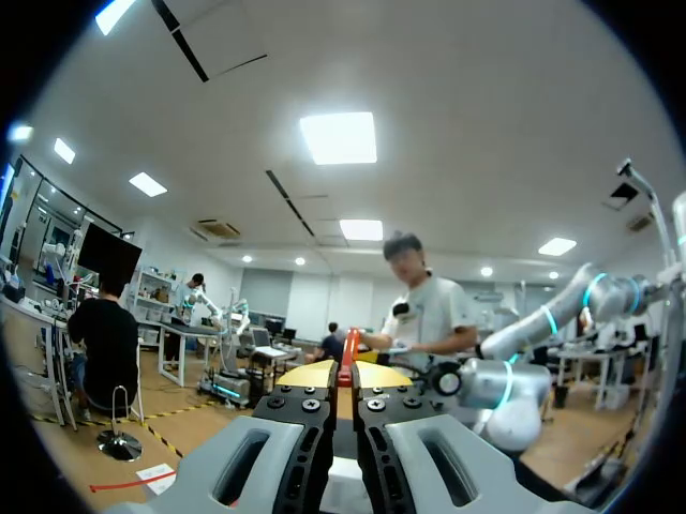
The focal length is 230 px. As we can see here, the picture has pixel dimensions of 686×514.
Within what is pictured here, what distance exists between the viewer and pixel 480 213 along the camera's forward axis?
2626 mm

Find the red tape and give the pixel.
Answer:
[345, 373]

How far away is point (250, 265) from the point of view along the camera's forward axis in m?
5.495

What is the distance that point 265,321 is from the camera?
5298 mm

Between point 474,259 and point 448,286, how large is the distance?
3595 millimetres

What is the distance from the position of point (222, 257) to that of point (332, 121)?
185.10 inches

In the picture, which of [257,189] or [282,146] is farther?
[257,189]

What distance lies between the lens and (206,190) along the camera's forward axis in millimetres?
2548

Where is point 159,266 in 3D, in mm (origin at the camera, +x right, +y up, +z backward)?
(-3955, -28, -3544)

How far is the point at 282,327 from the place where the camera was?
5.239 m

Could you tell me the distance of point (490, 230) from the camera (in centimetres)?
299.5

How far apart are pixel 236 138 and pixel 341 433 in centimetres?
232.2

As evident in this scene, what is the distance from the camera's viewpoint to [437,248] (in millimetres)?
3903

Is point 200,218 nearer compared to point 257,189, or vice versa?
point 257,189

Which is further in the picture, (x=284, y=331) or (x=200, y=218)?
(x=284, y=331)

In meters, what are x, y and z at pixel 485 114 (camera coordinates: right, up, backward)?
(1.071, 1.181, -1.240)

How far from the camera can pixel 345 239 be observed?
392.2 centimetres

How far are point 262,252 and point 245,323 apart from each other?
1.906 m
